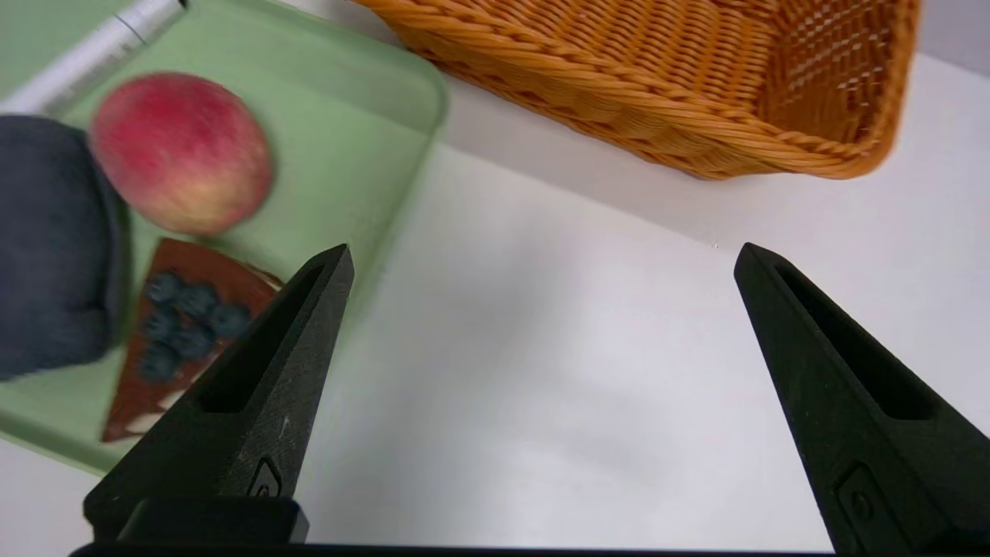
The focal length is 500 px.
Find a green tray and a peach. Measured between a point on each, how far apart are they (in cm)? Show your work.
Green tray: pixel (345, 97), depth ≈ 29.9 cm
Peach: pixel (176, 138), depth ≈ 21.2 cm
Gap across the image ≈ 6.7 cm
Depth gap = 29.9 − 21.2 = 8.7 cm
Total distance = √(gap across the image² + depth gap²) = √(6.7² + 8.7²) = 11.0 cm
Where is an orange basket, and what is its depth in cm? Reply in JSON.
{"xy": [733, 87], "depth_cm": 31.6}
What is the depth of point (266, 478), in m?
0.075
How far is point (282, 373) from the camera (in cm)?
8.0
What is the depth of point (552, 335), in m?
0.277
